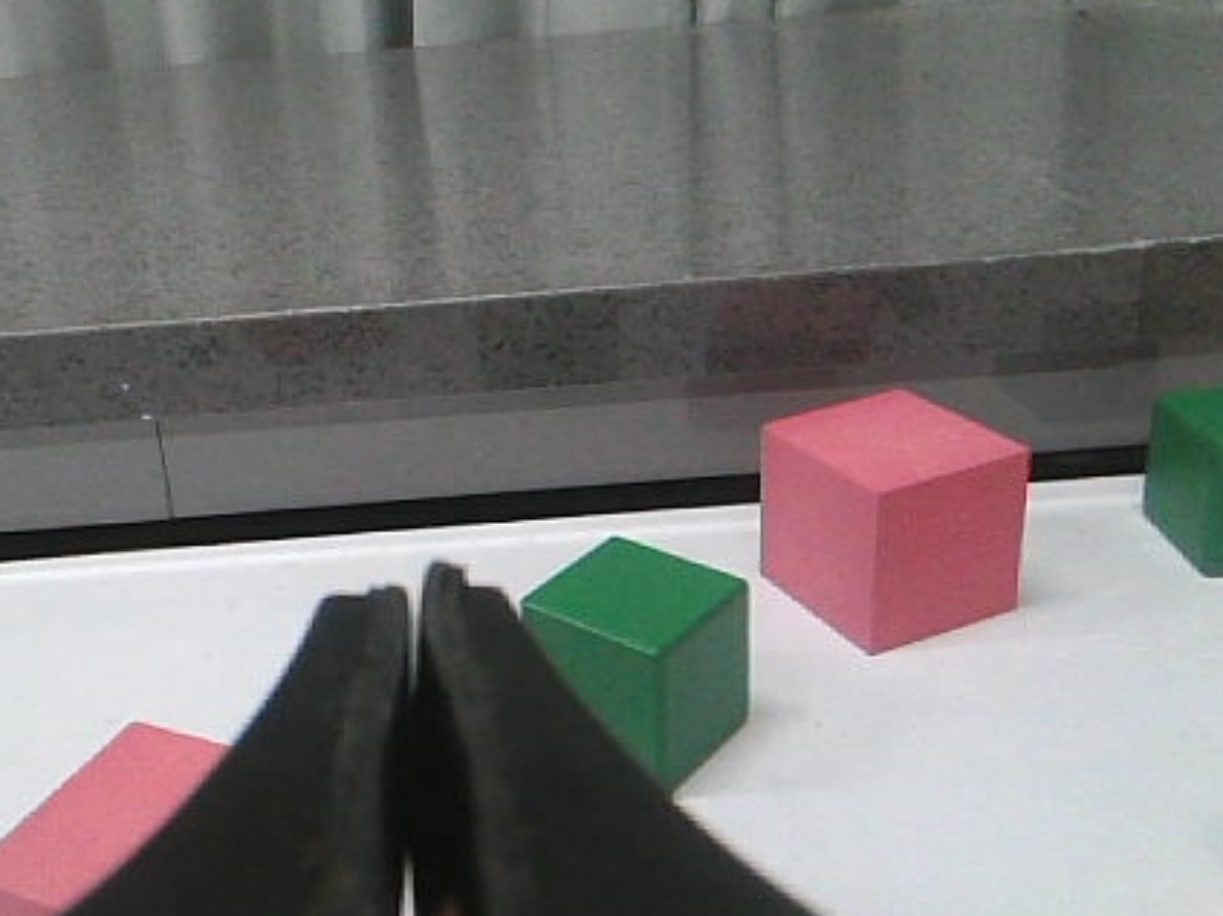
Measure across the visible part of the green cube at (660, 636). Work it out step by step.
Real size ≈ 6.6 cm
Edges: (586, 553), (740, 726)
Size in the image = √((740 - 586)² + (726 - 553)²) = 232 px
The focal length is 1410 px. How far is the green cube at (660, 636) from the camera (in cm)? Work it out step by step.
Depth = focal length × real size / size in the image = 1410 × 6.6 / 232 = 40.1 cm
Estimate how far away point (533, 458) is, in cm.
55.5
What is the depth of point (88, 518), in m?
0.560
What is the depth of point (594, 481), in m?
0.560
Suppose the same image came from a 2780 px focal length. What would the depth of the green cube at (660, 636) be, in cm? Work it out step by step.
Depth = focal length × real size / size in the image = 2780 × 6.6 / 232 = 79.1 cm
